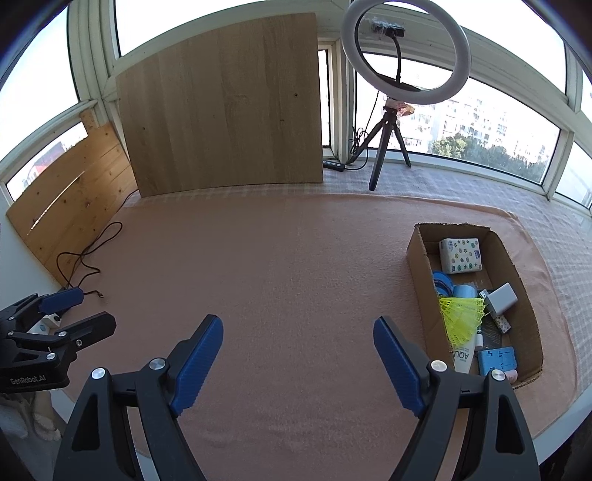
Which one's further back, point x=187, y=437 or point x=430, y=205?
Farther: point x=430, y=205
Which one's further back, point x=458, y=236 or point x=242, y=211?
Farther: point x=242, y=211
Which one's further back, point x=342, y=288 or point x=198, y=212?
Farther: point x=198, y=212
